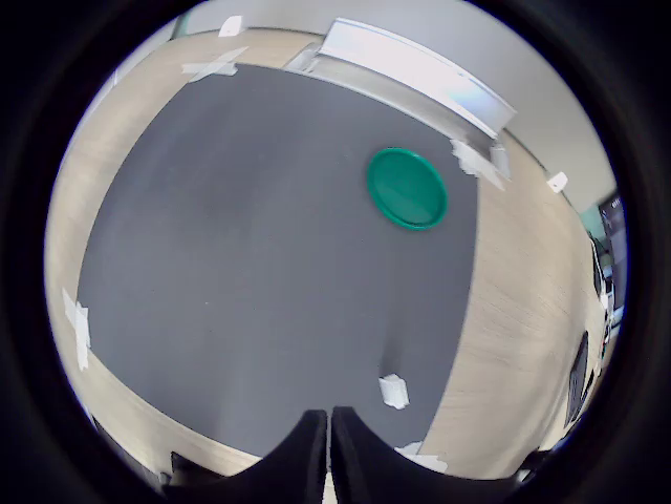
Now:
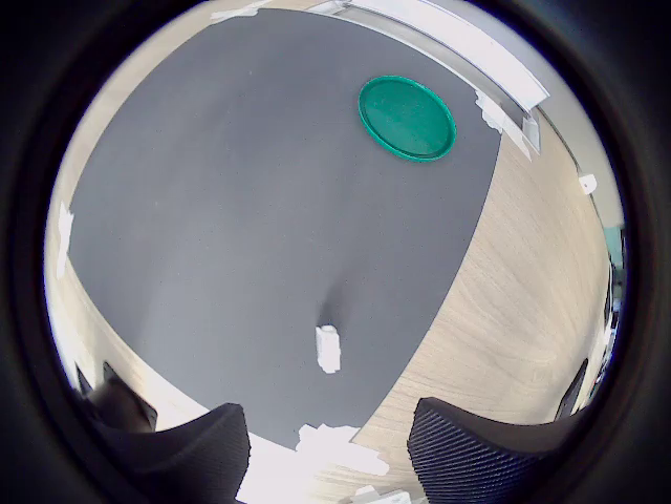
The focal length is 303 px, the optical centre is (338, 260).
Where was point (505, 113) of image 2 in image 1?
[476, 151]
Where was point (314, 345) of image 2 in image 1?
[380, 392]
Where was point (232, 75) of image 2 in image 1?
[241, 160]
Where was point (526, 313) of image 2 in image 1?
[522, 320]
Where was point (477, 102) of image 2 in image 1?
[453, 152]
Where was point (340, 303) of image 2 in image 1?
[394, 356]
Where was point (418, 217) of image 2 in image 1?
[433, 276]
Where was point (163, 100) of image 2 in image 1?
[168, 186]
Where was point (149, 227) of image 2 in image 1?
[204, 328]
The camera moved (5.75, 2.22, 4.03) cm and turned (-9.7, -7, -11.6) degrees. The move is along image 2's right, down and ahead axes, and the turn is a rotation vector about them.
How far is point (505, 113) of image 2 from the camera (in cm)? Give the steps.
Match in image 1: (476, 151)
Lens distortion: too large to triangulate
Depth by eye ≈ 23.5 cm
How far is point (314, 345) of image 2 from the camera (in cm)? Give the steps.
Match in image 1: (380, 392)
Lens distortion: too large to triangulate
Depth by eye ≈ 18.8 cm
